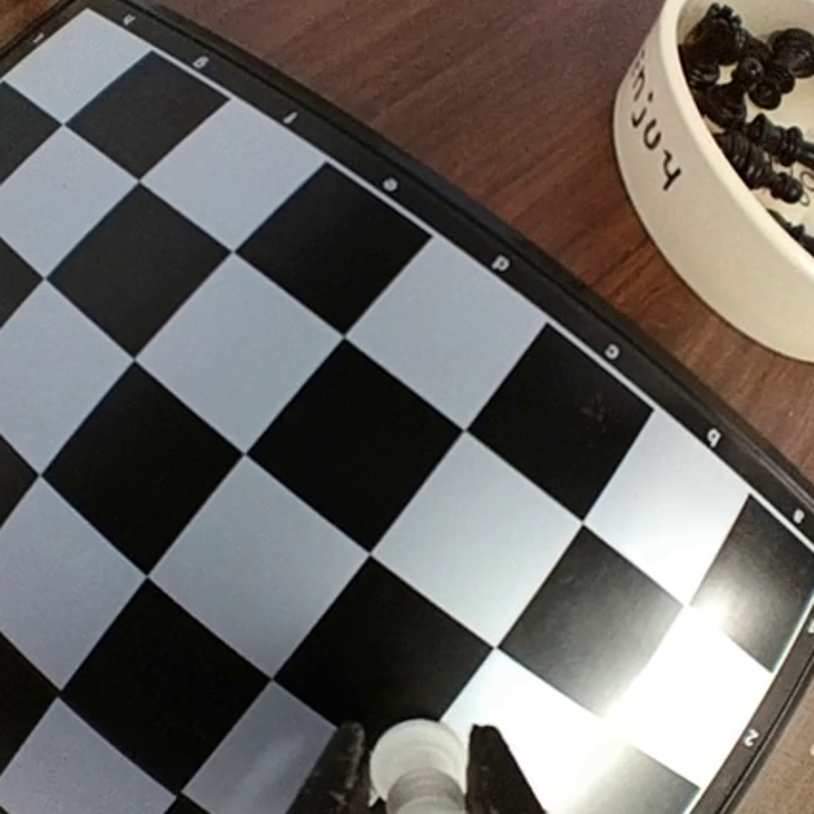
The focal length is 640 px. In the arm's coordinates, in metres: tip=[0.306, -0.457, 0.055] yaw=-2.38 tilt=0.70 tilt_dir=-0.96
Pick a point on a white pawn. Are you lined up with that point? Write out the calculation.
White pawn: pixel (419, 763)
Spot straight below the gripper: (409, 732)
Offset right in the image ≈ 0.002 m
Offset up in the image ≈ -0.006 m
Image right, in the arm's axes = (cos(yaw), sin(yaw)) = (cos(-2.38), sin(-2.38)) = (-0.724, -0.690)
Image up, in the arm's axes = (-sin(yaw), cos(yaw)) = (0.690, -0.724)
Move = offset right × image right + offset up × image up = 0.002 × (-0.724, -0.690) + (-0.006) × (0.690, -0.724) = (-0.006, 0.003) m
Target = tip + move = (0.306, -0.457) + (-0.006, 0.003) = (0.300, -0.454) m
Distance to move = √((-0.006)² + 0.003²) = 0.007 m
Lined up (within 0.02 m)? 0.007 < 0.02, so yes
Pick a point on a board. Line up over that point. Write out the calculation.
Board: pixel (207, 448)
Spot straight below the gripper: (409, 732)
Offset right in the image ≈ -0.040 m
Offset up in the image ≈ 0.054 m
Image right, in the arm's axes = (cos(yaw), sin(yaw)) = (cos(-2.38), sin(-2.38)) = (-0.724, -0.690)
Image up, in the arm's axes = (-sin(yaw), cos(yaw)) = (0.690, -0.724)
Move = offset right × image right + offset up × image up = -0.040 × (-0.724, -0.690) + 0.054 × (0.690, -0.724) = (0.066, -0.011) m
Target = tip + move = (0.306, -0.457) + (0.066, -0.011) = (0.372, -0.468) m
Distance to move = √(0.066² + (-0.011)²) = 0.067 m
Already lined up (within 0.02 m)? 0.067 ≥ 0.02, so no
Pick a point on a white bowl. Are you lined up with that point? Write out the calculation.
White bowl: pixel (711, 228)
Spot straight below the gripper: (409, 732)
Offset right in the image ≈ 0.075 m
Offset up in the image ≈ 0.111 m
Image right, in the arm's axes = (cos(yaw), sin(yaw)) = (cos(-2.38), sin(-2.38)) = (-0.724, -0.690)
Image up, in the arm's axes = (-sin(yaw), cos(yaw)) = (0.690, -0.724)
Move = offset right × image right + offset up × image up = 0.075 × (-0.724, -0.690) + 0.111 × (0.690, -0.724) = (0.022, -0.132) m
Target = tip + move = (0.306, -0.457) + (0.022, -0.132) = (0.328, -0.589) m
Distance to move = √(0.022² + (-0.132)²) = 0.134 m
Lined up (within 0.02 m)? 0.134 ≥ 0.02, so no
